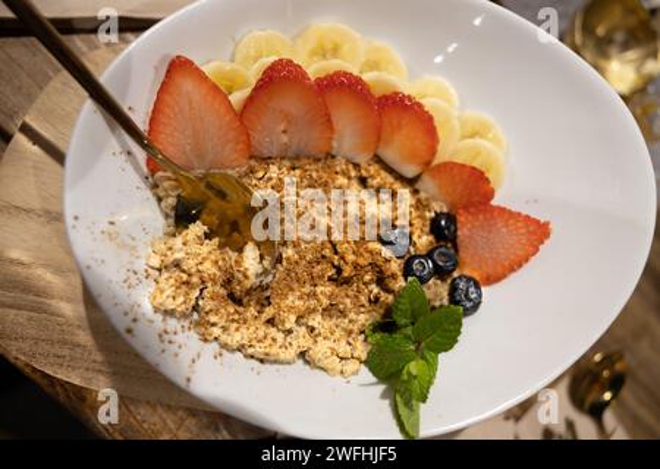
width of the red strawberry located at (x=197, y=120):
0.05 m
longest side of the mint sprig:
0.06 m
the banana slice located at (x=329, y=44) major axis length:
0.03 m
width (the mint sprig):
0.03 m
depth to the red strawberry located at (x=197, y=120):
0.41 m
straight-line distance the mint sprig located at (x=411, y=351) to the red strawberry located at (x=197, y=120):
0.13 m
